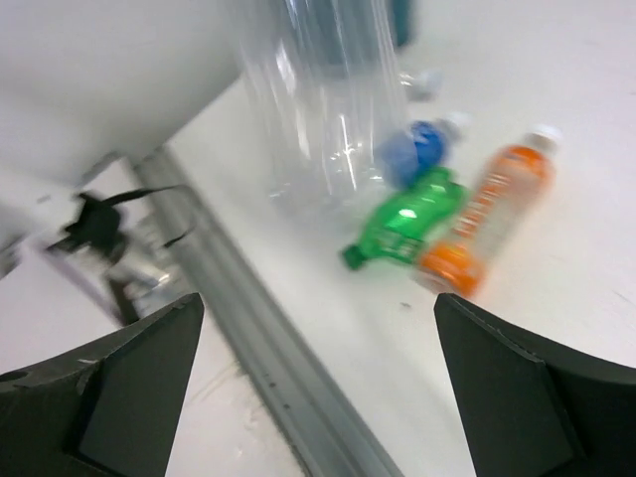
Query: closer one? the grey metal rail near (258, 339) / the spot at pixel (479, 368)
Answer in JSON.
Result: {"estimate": "spot at pixel (479, 368)"}
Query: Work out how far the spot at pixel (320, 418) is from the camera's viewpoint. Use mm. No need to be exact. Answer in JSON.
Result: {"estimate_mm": 424}
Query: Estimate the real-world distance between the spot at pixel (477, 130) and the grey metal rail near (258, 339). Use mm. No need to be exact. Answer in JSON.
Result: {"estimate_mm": 394}
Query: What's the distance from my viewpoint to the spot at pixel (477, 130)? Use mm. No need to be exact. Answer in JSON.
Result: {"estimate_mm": 514}
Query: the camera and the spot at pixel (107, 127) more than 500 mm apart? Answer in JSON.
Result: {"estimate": true}
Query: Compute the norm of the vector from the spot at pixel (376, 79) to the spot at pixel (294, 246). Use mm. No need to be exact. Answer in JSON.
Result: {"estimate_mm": 279}
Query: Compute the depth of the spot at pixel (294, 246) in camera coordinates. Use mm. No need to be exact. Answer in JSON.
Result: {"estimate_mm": 536}
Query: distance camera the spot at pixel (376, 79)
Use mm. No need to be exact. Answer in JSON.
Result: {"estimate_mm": 580}
